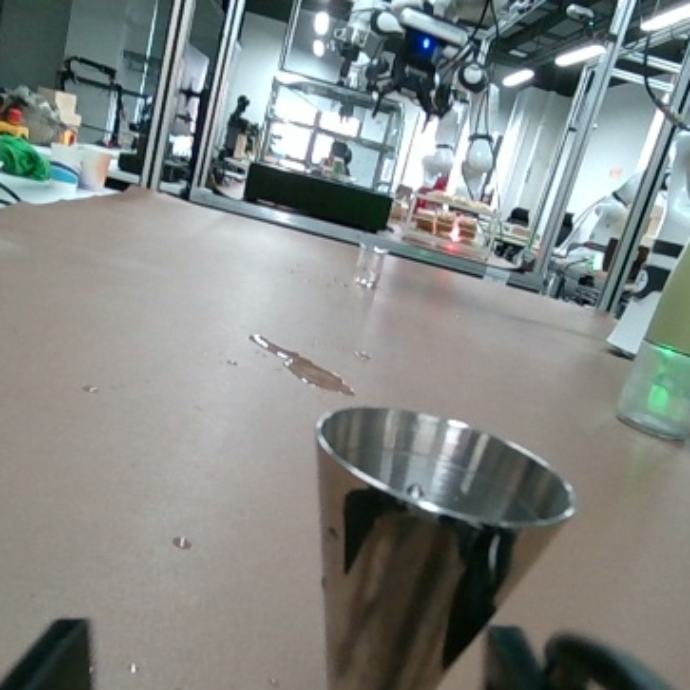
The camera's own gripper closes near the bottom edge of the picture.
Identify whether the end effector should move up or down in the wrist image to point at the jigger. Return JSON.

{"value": "up"}

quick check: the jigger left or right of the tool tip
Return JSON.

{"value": "right"}

